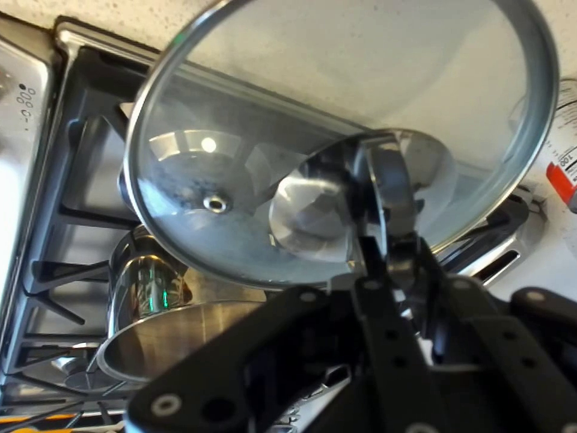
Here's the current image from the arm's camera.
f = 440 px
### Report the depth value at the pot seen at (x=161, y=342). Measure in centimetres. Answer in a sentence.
From where the picture was taken, the pot seen at (x=161, y=342) is about 40.1 cm away.

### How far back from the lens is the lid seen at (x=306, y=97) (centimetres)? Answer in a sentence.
In this image, the depth of the lid seen at (x=306, y=97) is roughly 16.8 cm.

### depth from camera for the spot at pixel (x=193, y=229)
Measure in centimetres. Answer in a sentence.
The estimated depth of the spot at pixel (x=193, y=229) from the camera is 19.7 cm.

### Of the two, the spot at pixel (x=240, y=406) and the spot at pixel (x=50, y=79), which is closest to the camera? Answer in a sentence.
Of the spot at pixel (x=240, y=406) and the spot at pixel (x=50, y=79), the camera is closer to the spot at pixel (x=240, y=406).

